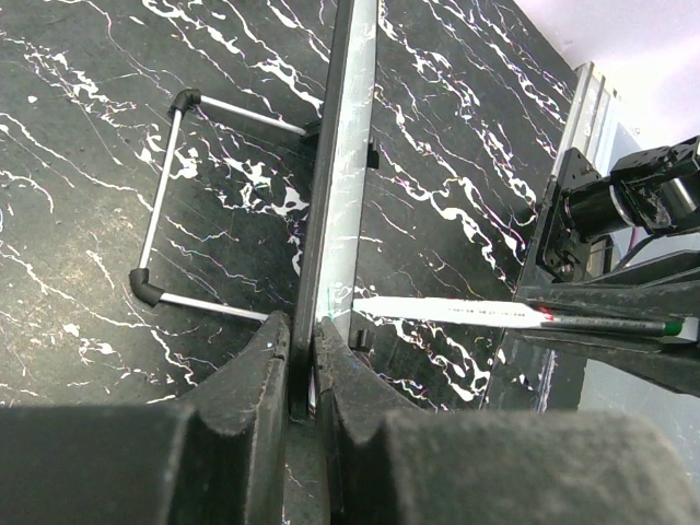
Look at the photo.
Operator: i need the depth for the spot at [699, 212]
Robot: About 0.466 metres from the camera.
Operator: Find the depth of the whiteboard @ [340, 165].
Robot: 0.153 metres or so.
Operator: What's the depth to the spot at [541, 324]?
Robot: 0.194 metres.
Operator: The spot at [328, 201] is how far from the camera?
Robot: Estimated at 0.141 metres.
